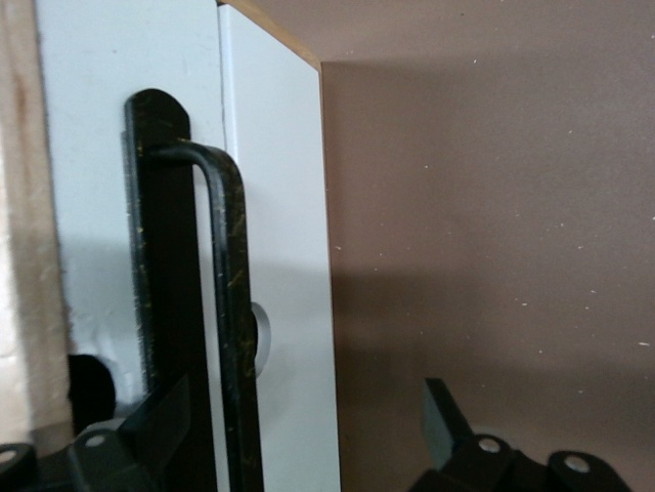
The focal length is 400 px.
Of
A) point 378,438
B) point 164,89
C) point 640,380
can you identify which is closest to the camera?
point 164,89

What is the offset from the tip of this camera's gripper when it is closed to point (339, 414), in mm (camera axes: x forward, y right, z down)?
(139, 17, 64)

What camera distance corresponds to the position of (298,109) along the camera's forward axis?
0.249 m

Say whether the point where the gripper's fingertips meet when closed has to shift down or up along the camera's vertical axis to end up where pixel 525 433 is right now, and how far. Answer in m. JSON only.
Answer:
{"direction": "down", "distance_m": 0.054}

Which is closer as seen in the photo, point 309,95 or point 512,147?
point 512,147

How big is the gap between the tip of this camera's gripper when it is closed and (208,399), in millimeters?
40

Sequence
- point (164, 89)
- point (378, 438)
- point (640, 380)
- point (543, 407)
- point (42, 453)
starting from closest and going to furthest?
1. point (42, 453)
2. point (164, 89)
3. point (640, 380)
4. point (543, 407)
5. point (378, 438)

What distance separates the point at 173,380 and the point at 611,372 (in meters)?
0.238

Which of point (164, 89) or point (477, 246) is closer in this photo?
point (164, 89)

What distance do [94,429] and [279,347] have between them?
4.82 inches

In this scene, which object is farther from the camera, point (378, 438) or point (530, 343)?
point (378, 438)

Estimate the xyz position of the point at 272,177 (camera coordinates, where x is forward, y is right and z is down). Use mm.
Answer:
(221, -32, -40)

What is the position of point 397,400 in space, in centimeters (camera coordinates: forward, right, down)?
(28.4, 4.8, 10.7)

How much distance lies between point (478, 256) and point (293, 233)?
119 millimetres

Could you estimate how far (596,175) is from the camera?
22.5 cm

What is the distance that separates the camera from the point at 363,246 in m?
0.285

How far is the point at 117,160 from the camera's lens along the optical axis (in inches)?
5.18

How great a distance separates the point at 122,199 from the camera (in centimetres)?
13.3

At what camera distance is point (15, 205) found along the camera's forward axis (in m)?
0.104

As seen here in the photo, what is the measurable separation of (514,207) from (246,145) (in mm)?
164

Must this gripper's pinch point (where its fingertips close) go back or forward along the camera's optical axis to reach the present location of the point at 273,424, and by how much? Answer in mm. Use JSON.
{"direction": "forward", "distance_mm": 55}

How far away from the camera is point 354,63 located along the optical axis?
278 millimetres

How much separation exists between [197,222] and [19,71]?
7.3cm

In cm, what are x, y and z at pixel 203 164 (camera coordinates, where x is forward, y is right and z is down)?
(13.4, -4.3, -2.9)

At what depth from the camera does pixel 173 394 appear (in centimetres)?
13.9

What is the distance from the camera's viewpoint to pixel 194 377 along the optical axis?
6.17 inches

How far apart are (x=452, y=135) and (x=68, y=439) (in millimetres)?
246
